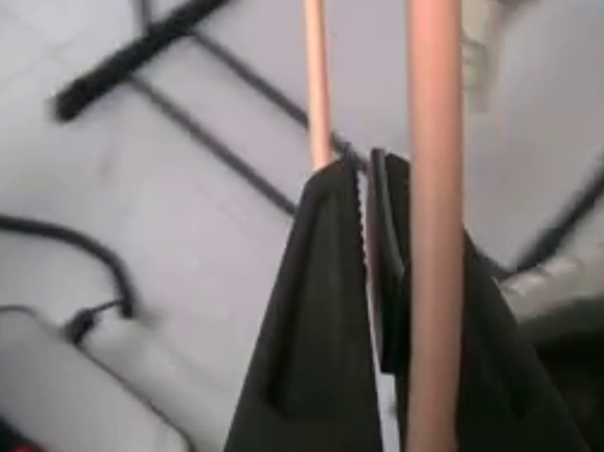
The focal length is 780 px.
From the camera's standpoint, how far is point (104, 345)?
3.694 ft

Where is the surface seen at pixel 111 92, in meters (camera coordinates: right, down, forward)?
(-0.322, -0.226, 1.313)

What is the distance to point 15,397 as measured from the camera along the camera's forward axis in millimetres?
834

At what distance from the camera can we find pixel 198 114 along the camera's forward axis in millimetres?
1314

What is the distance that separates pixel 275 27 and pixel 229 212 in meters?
0.388

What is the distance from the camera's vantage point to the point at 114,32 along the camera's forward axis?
4.499 ft

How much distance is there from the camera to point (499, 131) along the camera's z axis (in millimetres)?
1362

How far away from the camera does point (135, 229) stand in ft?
3.978

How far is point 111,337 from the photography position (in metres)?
1.132

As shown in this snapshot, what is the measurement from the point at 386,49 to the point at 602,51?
419 millimetres

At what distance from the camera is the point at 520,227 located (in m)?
1.284

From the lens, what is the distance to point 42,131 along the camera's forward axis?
50.01 inches

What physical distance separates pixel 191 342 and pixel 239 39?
1.856ft

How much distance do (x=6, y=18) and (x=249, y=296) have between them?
675 mm

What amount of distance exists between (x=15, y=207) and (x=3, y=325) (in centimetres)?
38.1

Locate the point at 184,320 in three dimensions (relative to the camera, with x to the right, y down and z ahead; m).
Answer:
(-0.174, 0.140, 1.157)

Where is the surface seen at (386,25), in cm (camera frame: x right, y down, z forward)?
(15.7, -37.4, 144.3)
